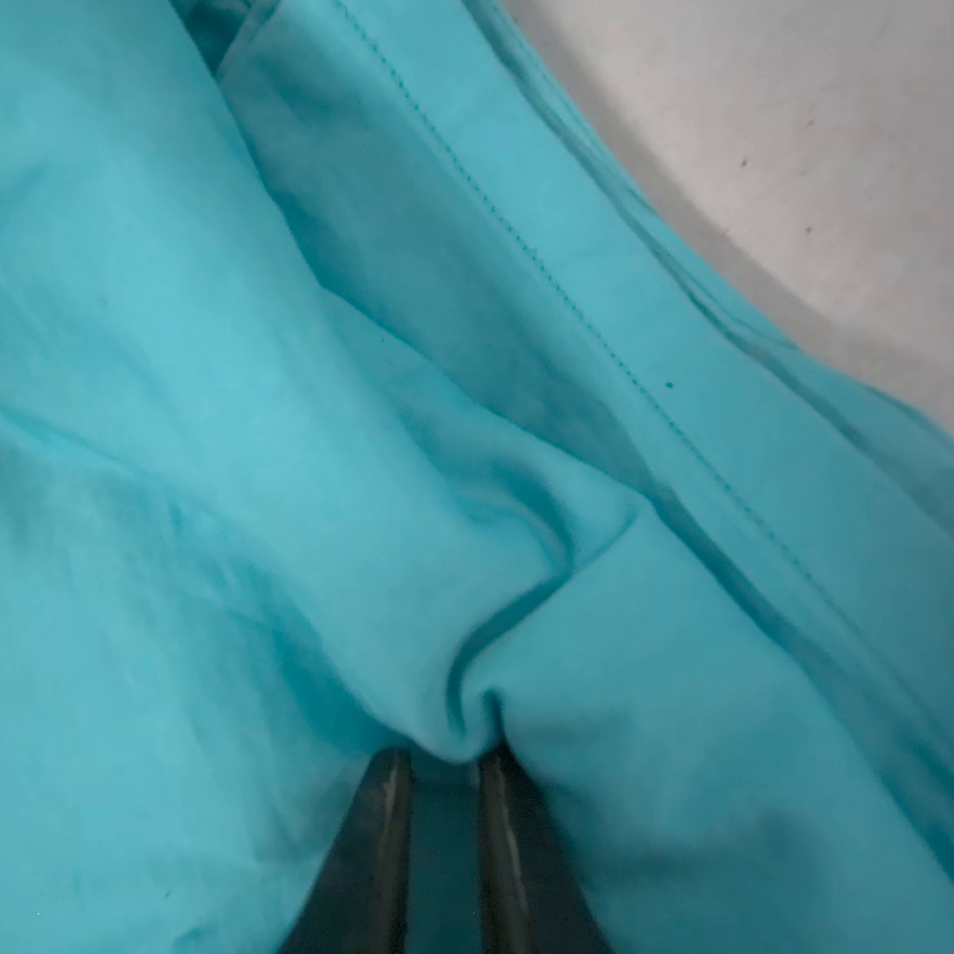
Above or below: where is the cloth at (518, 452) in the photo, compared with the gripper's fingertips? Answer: above
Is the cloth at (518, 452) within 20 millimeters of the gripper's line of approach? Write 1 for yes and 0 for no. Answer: 0
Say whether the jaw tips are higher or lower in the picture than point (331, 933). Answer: higher
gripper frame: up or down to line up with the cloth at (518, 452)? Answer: up
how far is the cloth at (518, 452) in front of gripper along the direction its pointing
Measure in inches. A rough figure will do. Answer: 1 inch
